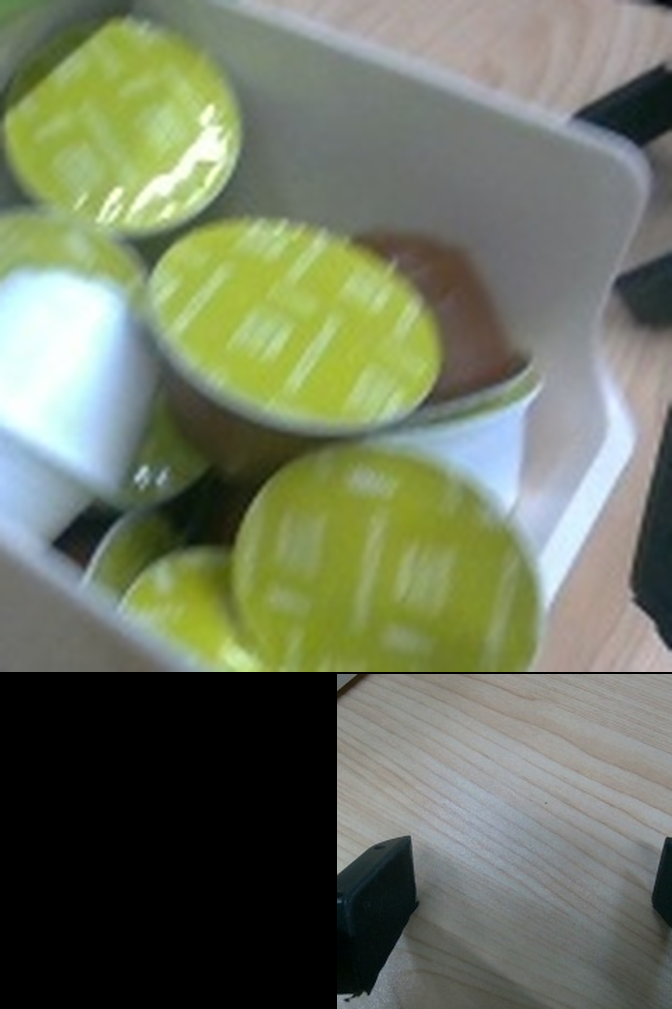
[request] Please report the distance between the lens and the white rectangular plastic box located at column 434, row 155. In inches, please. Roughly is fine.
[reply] 8 inches.
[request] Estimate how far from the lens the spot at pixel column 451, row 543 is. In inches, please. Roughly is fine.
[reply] 6 inches.
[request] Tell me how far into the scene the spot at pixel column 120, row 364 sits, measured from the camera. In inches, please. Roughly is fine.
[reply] 7 inches.
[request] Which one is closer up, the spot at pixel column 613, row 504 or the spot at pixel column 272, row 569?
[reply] The spot at pixel column 272, row 569.
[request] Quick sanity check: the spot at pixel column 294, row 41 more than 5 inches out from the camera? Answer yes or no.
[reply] Yes.
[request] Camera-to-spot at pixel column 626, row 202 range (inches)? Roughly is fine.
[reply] 8 inches.
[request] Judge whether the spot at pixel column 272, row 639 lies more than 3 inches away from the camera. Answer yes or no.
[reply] Yes.
